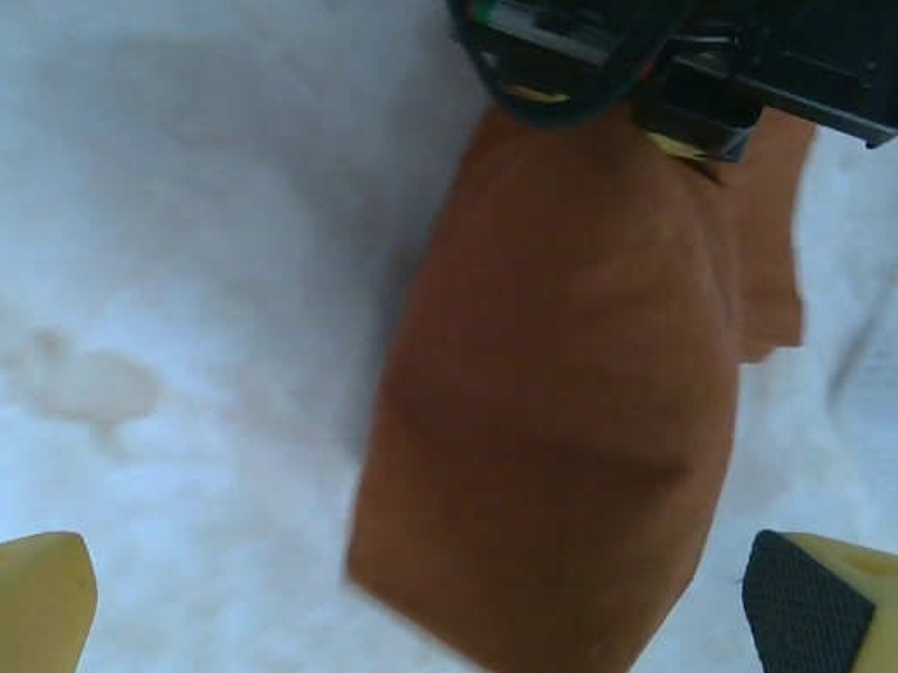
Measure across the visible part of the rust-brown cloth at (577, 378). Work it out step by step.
Real size ≈ 13.3 cm
Edges: (464, 654), (668, 157)
Size in pixels = √((668 - 464)² + (654 - 157)²) = 537 px
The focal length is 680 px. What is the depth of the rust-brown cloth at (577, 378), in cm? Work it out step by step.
Distance from the camera = focal length × real size / size in pixels = 680 × 13.3 / 537 = 16.8 cm
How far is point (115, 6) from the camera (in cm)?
18.6
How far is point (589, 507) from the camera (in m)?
0.158
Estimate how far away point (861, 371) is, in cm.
40.6
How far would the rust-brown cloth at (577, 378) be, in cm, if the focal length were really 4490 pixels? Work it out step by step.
Distance from the camera = focal length × real size / size in pixels = 4490 × 13.3 / 537 = 111.2 cm
